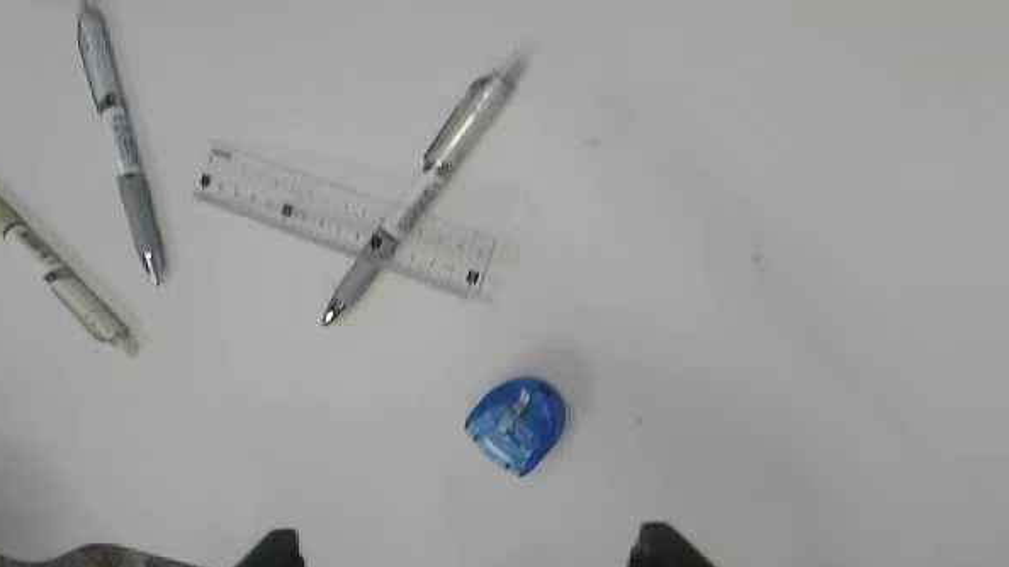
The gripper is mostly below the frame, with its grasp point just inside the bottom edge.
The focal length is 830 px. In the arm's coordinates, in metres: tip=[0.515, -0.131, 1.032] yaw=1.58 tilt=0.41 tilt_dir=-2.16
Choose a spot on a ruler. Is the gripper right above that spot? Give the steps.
Ruler: at (349, 218)
Spot straight below the gripper: (649, 328)
Gap right in the picture: about -0.139 m
Gap up in the picture: about 0.045 m
Picture right, in the arm's axes = (cos(yaw), sin(yaw)) = (cos(1.58), sin(1.58)) = (-0.009, 1.000)
Picture up, in the arm's axes = (-sin(yaw), cos(yaw)) = (-1.000, -0.009)
Move = gap right * picture right + gap up * picture up = -0.139 * (-0.009, 1.000) + 0.045 * (-1.000, -0.009) = (-0.044, -0.139) m
Goal = tip + move = (0.515, -0.131) + (-0.044, -0.139) = (0.471, -0.270) m
Distance to move = sqrt((-0.044)^2 + (-0.139)^2) = 0.146 m
Lined up (within 0.02 m)? 0.146 >= 0.02, so no
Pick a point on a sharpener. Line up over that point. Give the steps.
Sharpener: at (515, 426)
Spot straight below the gripper: (649, 328)
Gap right in the picture: about -0.052 m
Gap up in the picture: about -0.042 m
Picture right, in the arm's axes = (cos(yaw), sin(yaw)) = (cos(1.58), sin(1.58)) = (-0.009, 1.000)
Picture up, in the arm's axes = (-sin(yaw), cos(yaw)) = (-1.000, -0.009)
Move = gap right * picture right + gap up * picture up = -0.052 * (-0.009, 1.000) + (-0.042) * (-1.000, -0.009) = (0.042, -0.052) m
Goal = tip + move = (0.515, -0.131) + (0.042, -0.052) = (0.557, -0.183) m
Distance to move = sqrt(0.042^2 + (-0.052)^2) = 0.067 m
Lined up already (within 0.02 m)? 0.067 >= 0.02, so no
